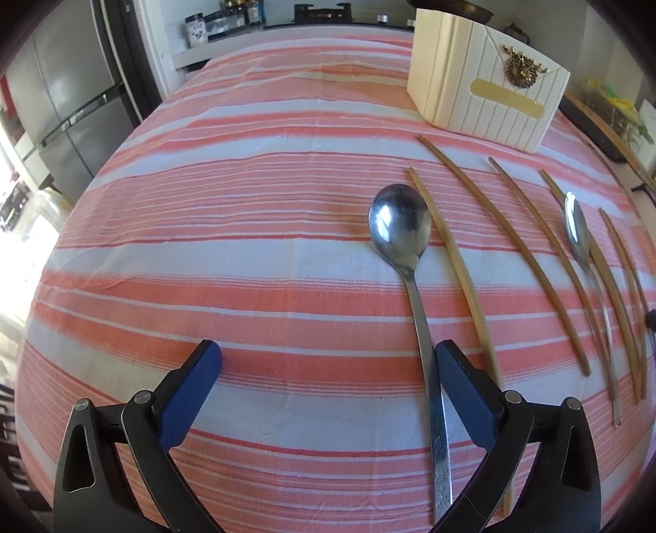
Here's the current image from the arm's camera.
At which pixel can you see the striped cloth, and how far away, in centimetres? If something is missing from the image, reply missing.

(245, 262), 13 cm

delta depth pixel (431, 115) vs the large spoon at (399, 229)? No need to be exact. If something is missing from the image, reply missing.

approximately 8 cm

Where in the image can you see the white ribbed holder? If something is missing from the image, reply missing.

(484, 94)

